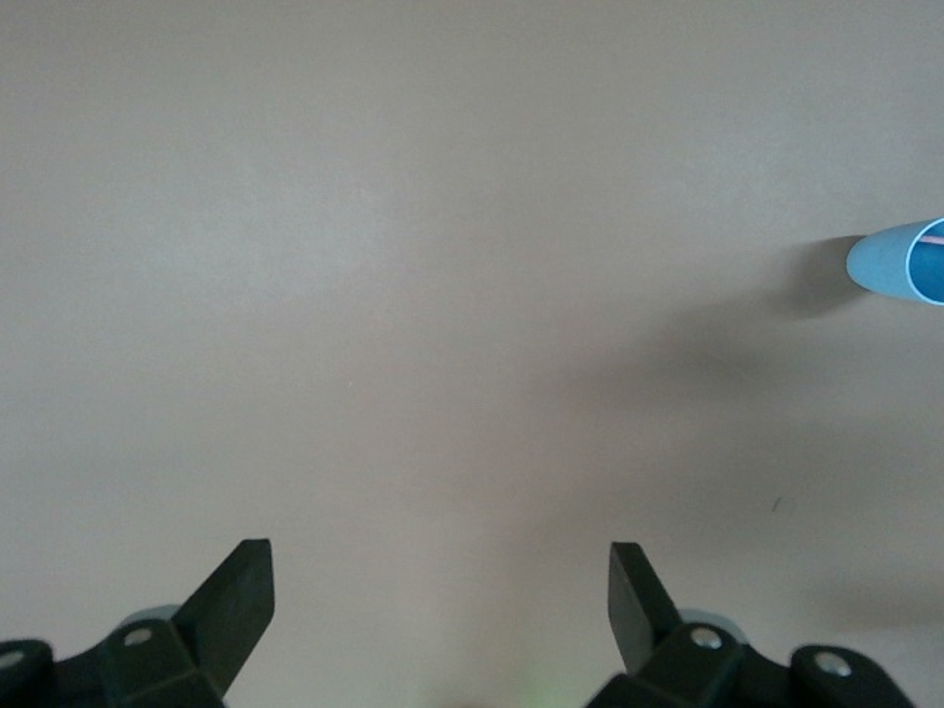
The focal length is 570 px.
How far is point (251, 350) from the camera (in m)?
0.613
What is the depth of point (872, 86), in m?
0.564
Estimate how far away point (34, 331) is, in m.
0.610
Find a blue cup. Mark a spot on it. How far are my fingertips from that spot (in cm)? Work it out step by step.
Where the fingertips would meet: at (440, 576), depth ≈ 16.4 cm
Blue cup: at (896, 261), depth ≈ 49.7 cm
Ahead = object depth - fingertip depth = 49.7 - 16.4 = 33.3 cm
Right of the fingertips ≈ 37.8 cm
Down from the fingertips ≈ -14.9 cm
Distance = √(ahead² + right² + down²) = √(33.3² + 37.8² + (-14.9)²) = 52.5 cm
